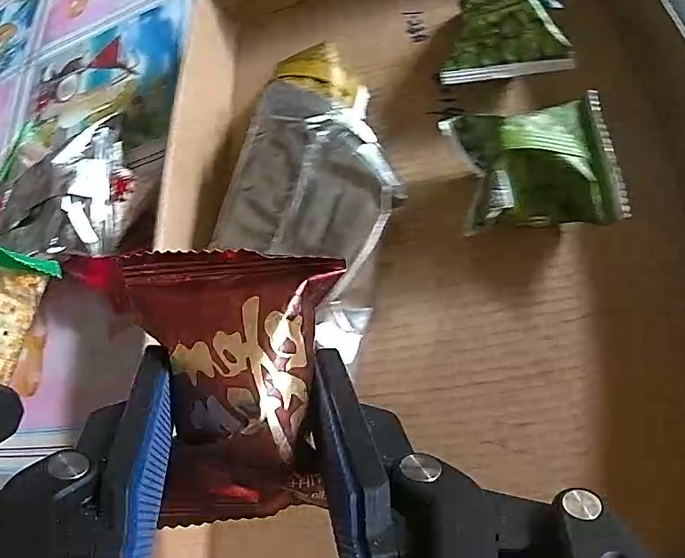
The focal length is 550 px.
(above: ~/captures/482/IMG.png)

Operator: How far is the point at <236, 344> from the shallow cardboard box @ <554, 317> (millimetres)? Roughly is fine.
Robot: Around 116 millimeters
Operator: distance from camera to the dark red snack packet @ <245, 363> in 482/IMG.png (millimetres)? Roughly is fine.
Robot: Around 105 millimeters
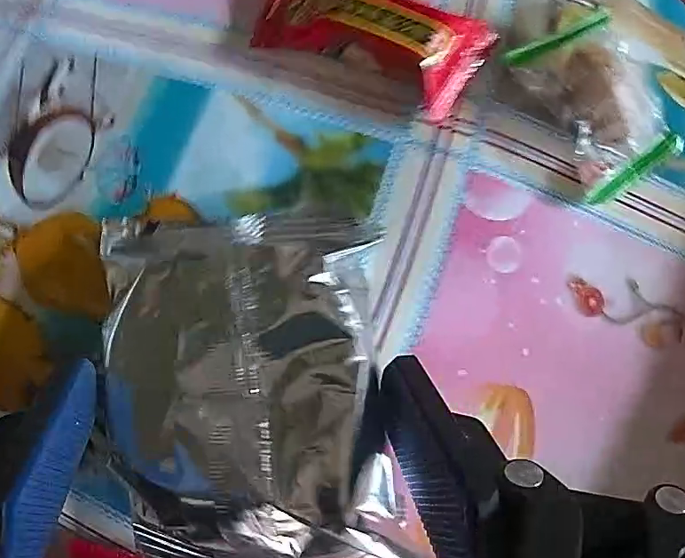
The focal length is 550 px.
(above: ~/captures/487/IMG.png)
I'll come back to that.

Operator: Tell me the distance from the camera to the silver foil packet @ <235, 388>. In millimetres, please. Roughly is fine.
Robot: Around 104 millimeters
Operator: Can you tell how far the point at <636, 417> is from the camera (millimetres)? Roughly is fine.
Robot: Around 139 millimeters
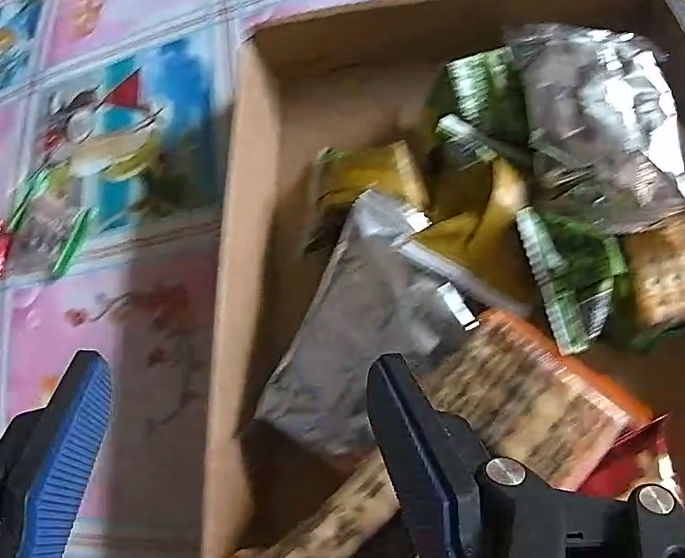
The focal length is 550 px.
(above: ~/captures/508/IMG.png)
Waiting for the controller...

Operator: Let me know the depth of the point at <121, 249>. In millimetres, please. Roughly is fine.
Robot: Around 261 millimeters
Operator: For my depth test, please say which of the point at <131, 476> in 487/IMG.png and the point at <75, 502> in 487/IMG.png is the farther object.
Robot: The point at <75, 502> in 487/IMG.png
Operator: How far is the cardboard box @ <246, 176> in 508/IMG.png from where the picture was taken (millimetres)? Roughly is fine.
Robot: Around 224 millimeters
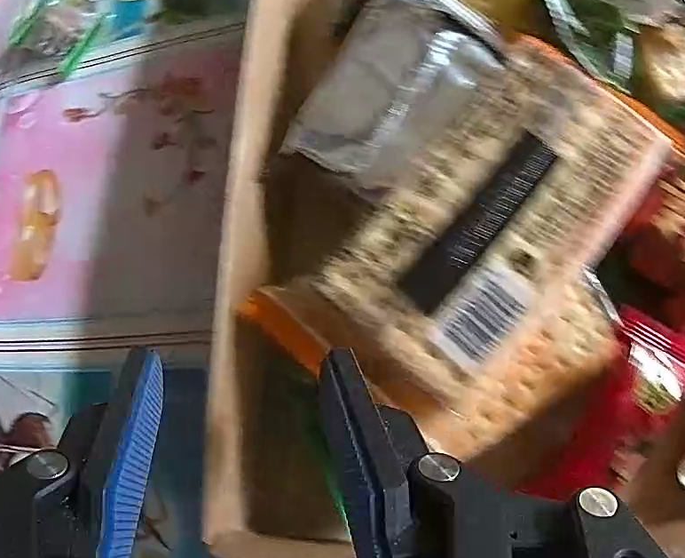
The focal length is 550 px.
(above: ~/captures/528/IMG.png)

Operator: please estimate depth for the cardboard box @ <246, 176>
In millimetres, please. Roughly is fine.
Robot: Around 171 millimeters
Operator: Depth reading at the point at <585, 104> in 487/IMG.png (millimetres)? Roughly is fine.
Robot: Around 135 millimeters
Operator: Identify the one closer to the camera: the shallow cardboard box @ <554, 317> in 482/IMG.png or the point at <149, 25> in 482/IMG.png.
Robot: The shallow cardboard box @ <554, 317> in 482/IMG.png
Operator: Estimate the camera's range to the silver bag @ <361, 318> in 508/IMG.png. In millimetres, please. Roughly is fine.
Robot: Around 187 millimeters
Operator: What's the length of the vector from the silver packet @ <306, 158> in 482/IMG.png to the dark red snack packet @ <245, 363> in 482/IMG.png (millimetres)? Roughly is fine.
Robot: Around 104 millimeters
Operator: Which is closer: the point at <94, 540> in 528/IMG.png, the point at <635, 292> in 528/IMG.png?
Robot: The point at <94, 540> in 528/IMG.png
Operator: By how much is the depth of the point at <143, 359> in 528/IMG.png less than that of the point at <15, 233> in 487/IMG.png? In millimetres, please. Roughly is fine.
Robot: 38 millimeters
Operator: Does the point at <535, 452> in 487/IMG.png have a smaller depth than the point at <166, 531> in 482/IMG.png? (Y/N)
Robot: Y
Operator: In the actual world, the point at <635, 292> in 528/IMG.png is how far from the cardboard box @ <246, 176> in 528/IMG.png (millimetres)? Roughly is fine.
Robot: Around 131 millimeters
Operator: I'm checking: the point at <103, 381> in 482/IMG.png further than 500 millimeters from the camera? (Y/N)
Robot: N
